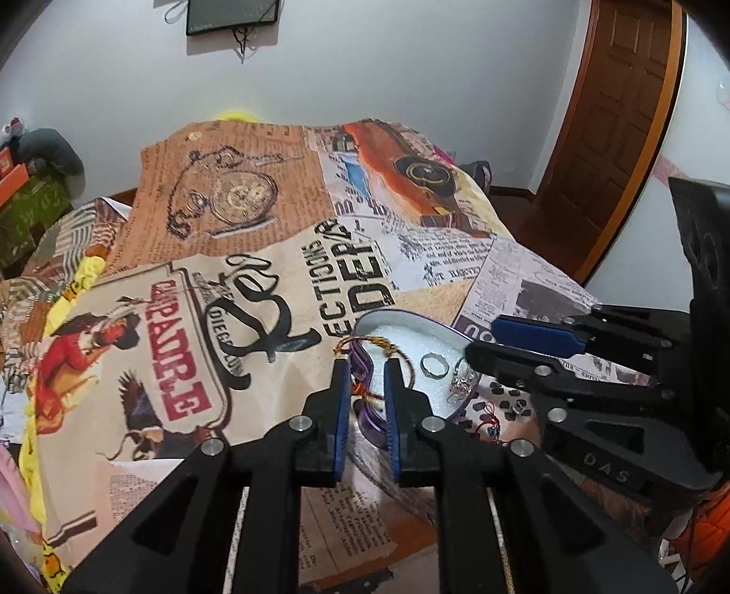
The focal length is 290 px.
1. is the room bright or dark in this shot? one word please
bright
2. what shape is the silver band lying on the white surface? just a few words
a round ring
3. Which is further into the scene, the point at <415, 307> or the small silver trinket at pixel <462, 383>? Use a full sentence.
Between the point at <415, 307> and the small silver trinket at pixel <462, 383>, the object deeper in the scene is the point at <415, 307>.
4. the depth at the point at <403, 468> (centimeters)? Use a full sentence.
The point at <403, 468> appears at a camera distance of 6.4 centimetres.
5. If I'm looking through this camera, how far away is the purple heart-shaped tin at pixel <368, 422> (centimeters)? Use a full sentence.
In camera coordinates, the purple heart-shaped tin at pixel <368, 422> has a depth of 16.1 centimetres.
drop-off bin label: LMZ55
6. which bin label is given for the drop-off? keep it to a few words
bin label LMZ55
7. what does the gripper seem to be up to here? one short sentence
it seems to be moving a bracelet-like loop into or out of a small container.
